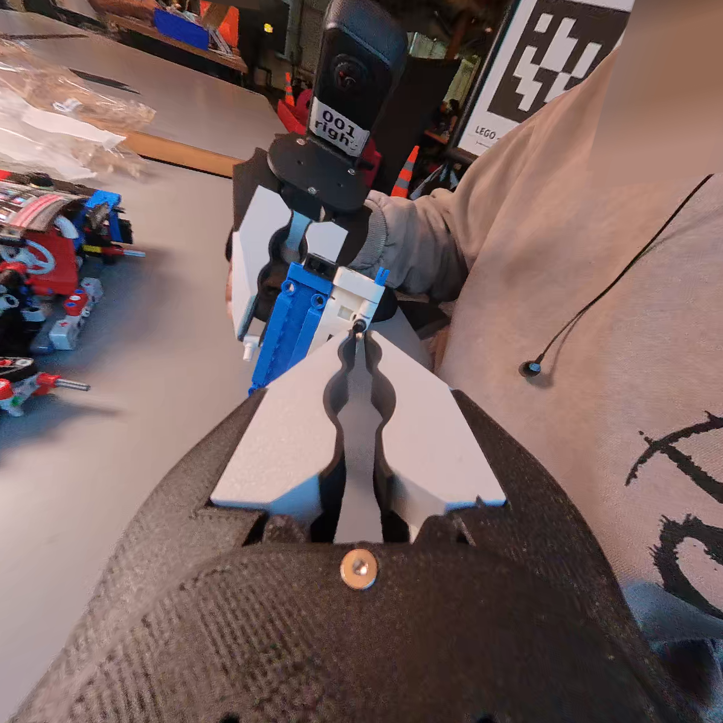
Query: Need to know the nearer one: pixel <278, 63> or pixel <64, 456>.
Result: pixel <64, 456>
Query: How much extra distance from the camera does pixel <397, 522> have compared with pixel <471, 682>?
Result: 14.9 centimetres
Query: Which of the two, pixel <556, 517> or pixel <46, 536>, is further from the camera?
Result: pixel <46, 536>
